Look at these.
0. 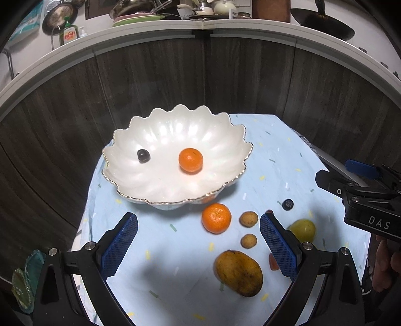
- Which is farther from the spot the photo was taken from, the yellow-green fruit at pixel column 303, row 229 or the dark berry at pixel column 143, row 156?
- The dark berry
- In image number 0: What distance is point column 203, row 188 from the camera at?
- Roughly 0.270 meters
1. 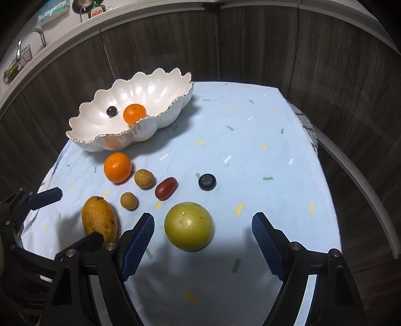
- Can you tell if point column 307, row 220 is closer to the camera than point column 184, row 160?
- Yes
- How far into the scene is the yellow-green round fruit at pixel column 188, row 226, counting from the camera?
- Roughly 0.124 meters
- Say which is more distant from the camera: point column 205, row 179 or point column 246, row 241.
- Point column 205, row 179
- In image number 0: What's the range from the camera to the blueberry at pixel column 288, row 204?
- Roughly 0.234 meters
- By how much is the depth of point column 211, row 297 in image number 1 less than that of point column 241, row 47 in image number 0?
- 0.288 meters
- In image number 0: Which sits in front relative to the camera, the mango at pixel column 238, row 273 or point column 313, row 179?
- The mango at pixel column 238, row 273
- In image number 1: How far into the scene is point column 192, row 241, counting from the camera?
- Roughly 0.124 meters
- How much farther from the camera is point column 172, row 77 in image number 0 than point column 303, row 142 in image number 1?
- 0.298 meters
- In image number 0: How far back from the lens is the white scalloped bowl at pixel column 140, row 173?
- Roughly 0.302 meters
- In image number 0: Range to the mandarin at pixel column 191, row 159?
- Roughly 0.276 meters
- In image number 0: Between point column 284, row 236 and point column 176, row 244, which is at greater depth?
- Point column 176, row 244
